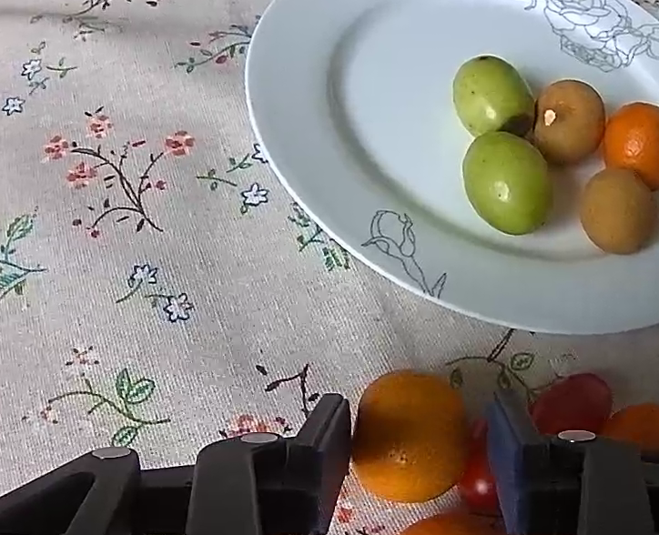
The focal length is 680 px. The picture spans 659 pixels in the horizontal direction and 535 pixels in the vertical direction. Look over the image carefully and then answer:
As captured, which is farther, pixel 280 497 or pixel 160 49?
pixel 160 49

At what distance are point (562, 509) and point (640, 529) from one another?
0.031m

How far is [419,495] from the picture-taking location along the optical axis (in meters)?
0.152

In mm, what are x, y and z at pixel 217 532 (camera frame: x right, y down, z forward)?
(-14, 32, 78)

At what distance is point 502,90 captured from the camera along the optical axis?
0.222m

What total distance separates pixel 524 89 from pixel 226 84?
0.108 metres

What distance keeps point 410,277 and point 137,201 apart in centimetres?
9.3

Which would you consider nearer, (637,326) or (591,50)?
(637,326)

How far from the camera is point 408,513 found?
17.1 cm

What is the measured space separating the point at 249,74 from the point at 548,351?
0.448ft

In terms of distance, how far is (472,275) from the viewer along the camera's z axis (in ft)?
0.650

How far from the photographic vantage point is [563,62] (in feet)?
0.886

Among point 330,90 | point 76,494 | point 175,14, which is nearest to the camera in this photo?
point 76,494

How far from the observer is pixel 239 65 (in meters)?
0.249

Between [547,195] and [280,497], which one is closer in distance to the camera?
[280,497]

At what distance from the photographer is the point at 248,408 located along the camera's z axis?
0.602 ft

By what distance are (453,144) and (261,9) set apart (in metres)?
0.106

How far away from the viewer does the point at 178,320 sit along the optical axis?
0.195 meters

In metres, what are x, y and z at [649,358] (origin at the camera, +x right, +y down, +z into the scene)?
(0.101, 0.030, 0.198)

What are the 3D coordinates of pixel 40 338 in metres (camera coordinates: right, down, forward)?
(-0.087, 0.021, 0.189)

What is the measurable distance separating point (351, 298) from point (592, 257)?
81 mm

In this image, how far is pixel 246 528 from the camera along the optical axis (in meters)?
0.080

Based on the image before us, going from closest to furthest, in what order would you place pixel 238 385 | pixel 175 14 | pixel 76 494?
pixel 76 494 < pixel 238 385 < pixel 175 14
